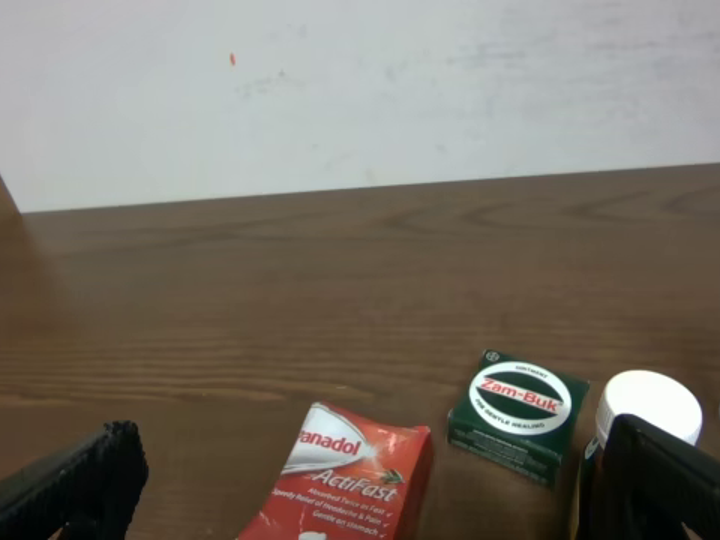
The surface at (540, 134) is how far from the surface at (453, 329)? In millimeters, please. Digits only. -> 319
Compute the depth of the surface at (65, 363) in camera coordinates. In millimeters, please. Digits only. -> 389
Now find how far the surface at (642, 207) is from the surface at (65, 363). In millimeters, please. Digits only. -> 558
